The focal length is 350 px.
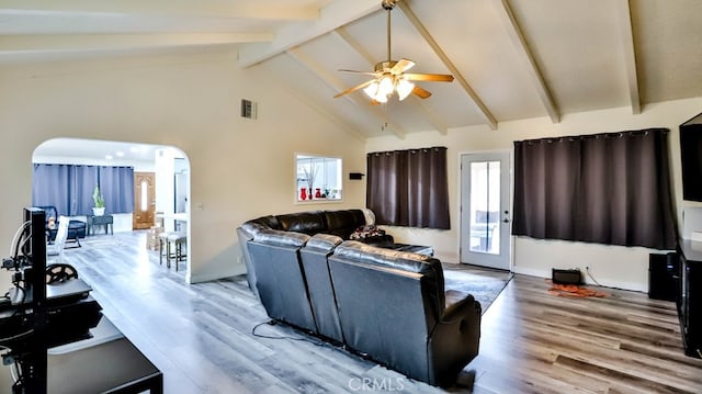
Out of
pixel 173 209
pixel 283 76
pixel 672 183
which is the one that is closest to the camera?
pixel 672 183

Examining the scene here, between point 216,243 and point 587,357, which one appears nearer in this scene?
point 587,357

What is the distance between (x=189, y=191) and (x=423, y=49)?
395 cm

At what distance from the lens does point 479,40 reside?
4.30 metres

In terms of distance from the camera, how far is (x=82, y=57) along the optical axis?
156 inches

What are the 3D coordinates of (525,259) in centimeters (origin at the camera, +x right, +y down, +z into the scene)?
(297, 106, 593)

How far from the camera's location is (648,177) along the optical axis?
470 cm

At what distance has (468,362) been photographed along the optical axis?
112 inches

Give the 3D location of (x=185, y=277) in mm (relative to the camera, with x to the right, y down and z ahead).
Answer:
(-2606, 1264, 5516)

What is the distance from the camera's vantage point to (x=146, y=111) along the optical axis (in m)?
4.75

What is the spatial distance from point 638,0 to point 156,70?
18.5 ft

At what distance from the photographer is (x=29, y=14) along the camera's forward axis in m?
2.63

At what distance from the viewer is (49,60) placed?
3828 millimetres

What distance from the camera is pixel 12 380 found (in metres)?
1.23

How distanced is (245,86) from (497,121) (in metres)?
4.39

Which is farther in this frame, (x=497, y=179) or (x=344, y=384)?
(x=497, y=179)

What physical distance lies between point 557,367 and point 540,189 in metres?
3.41

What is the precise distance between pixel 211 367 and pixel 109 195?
1036cm

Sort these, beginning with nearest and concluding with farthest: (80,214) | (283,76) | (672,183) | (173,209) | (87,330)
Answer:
1. (87,330)
2. (672,183)
3. (283,76)
4. (173,209)
5. (80,214)

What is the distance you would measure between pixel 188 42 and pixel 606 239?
6257 millimetres

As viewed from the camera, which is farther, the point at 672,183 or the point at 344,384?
the point at 672,183

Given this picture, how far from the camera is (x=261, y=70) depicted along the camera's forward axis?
602 cm

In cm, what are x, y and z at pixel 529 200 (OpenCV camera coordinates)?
(295, 5, 579)
